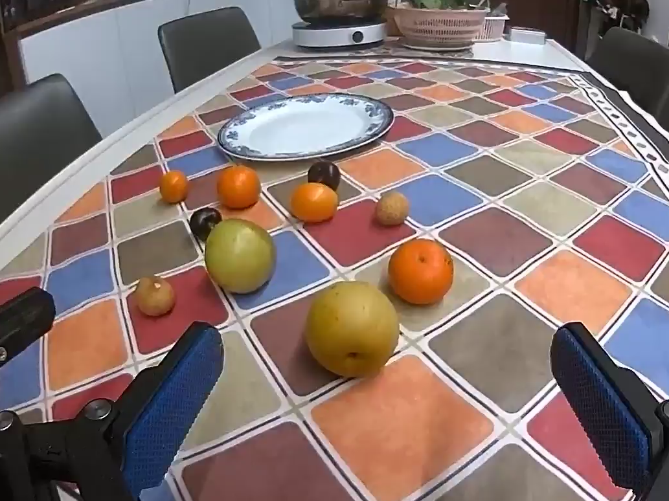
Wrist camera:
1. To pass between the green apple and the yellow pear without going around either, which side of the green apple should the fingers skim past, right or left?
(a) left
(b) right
(b) right
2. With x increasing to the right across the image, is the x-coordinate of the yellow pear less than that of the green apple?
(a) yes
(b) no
(b) no
